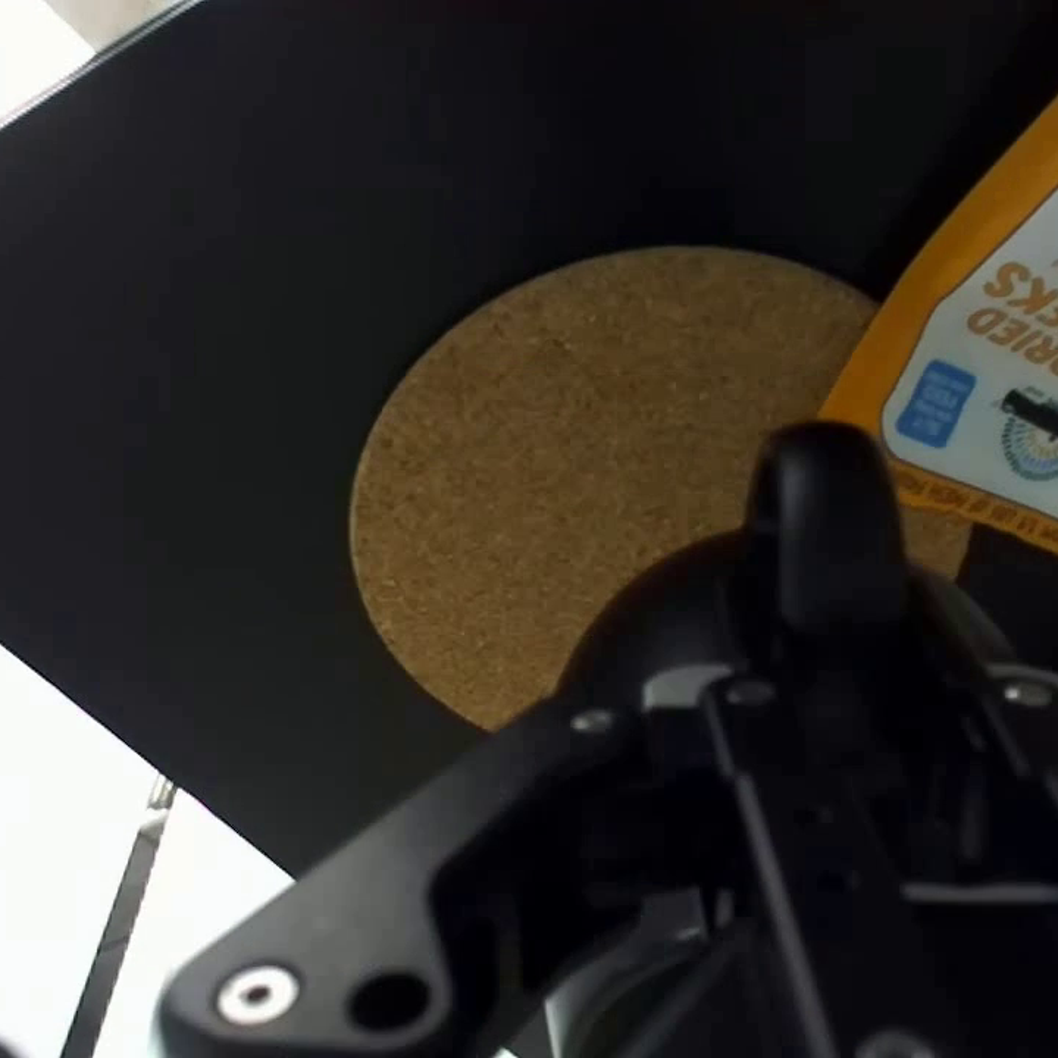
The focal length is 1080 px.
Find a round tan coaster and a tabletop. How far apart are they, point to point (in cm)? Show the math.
Round tan coaster: pixel (587, 440), depth ≈ 28.2 cm
Tabletop: pixel (163, 368), depth ≈ 27.0 cm
Offset in the image plane ≈ 10.7 cm
Depth offset = 28.2 − 27.0 = 1.2 cm
Distance = √(offset in the image plane² + depth offset²) = √(10.7² + 1.2²) = 10.8 cm
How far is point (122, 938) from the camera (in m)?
0.738
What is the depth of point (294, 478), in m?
0.292
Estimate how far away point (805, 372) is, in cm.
27.8
